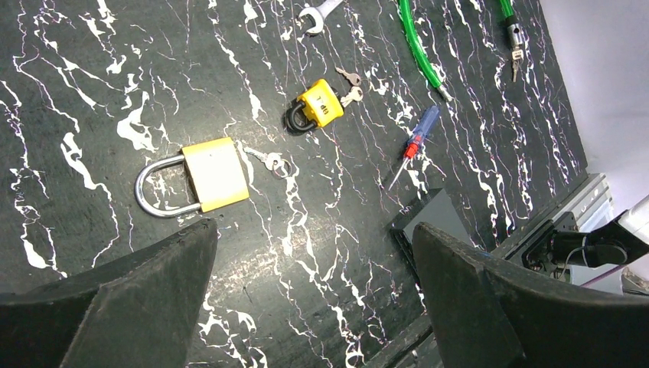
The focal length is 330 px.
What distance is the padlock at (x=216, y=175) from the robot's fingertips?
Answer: About 20.6 centimetres straight-line.
